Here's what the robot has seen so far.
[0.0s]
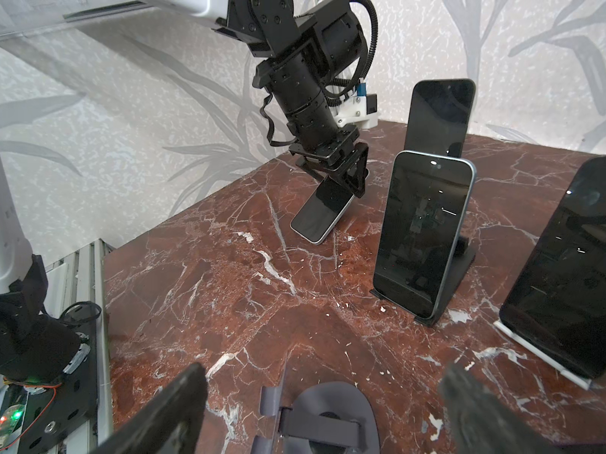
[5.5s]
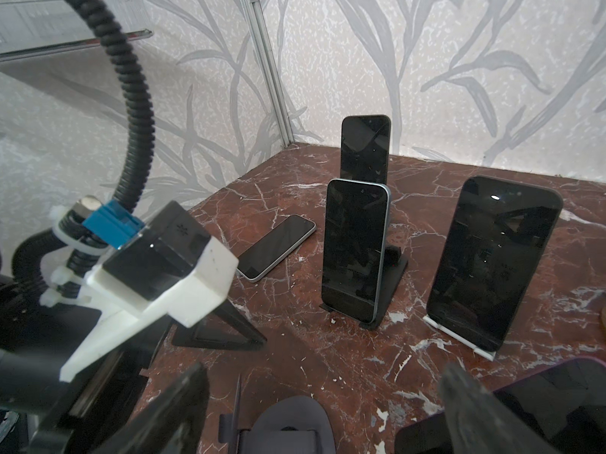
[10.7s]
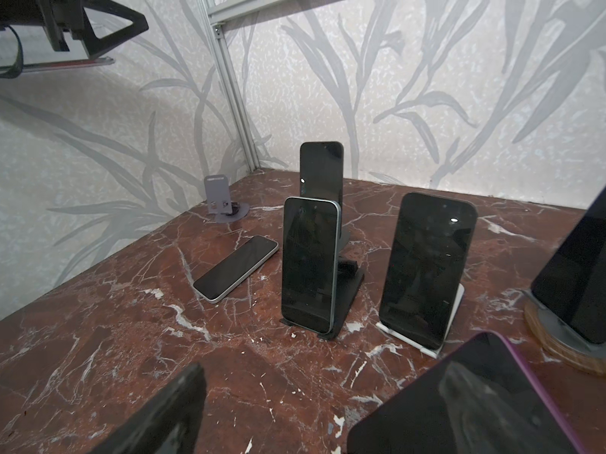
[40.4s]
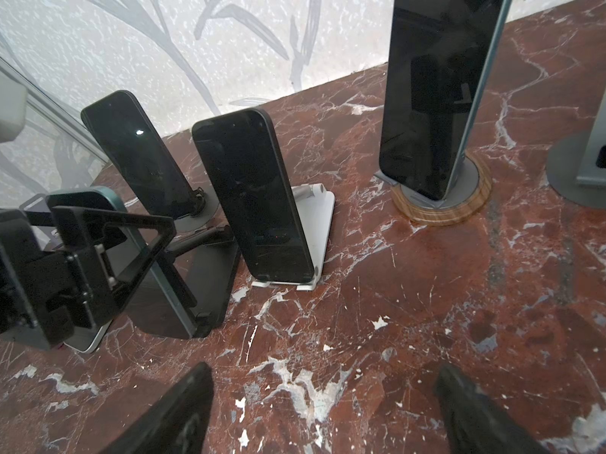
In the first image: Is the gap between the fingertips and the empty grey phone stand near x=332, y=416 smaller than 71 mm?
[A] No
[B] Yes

A

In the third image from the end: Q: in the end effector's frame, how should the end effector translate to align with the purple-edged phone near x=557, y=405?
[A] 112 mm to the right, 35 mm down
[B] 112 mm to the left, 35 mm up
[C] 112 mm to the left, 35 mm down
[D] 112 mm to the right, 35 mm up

A

